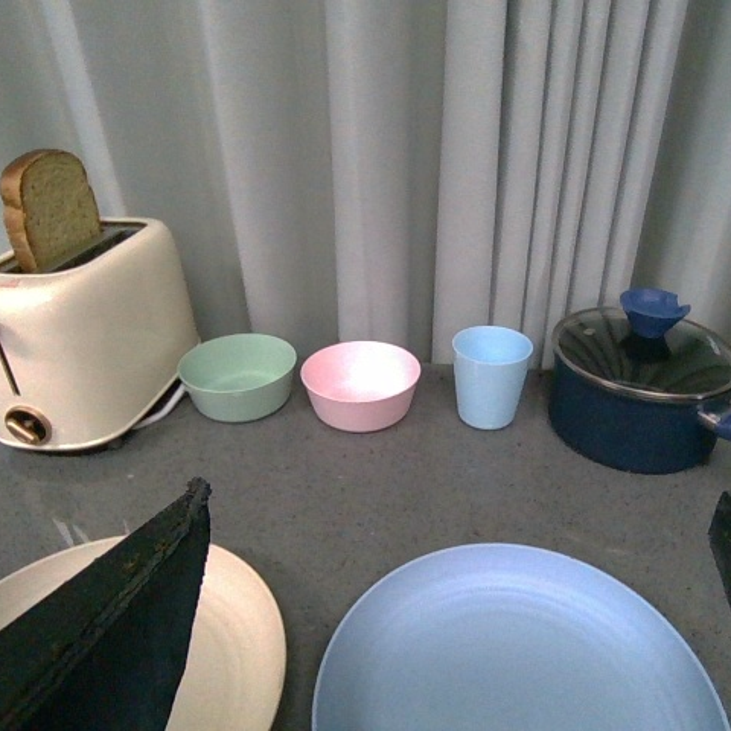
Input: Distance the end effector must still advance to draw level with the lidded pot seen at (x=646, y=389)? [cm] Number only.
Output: 34.3
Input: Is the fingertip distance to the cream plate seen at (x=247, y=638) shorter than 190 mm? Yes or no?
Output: No.
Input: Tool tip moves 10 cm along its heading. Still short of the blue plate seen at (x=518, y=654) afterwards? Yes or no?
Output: Yes.
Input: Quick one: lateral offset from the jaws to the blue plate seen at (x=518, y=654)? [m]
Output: right 0.062
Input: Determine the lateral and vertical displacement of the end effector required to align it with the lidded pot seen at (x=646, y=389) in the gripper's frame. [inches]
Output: right 7.3, then down 7.4
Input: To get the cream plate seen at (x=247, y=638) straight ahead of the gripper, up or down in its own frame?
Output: down
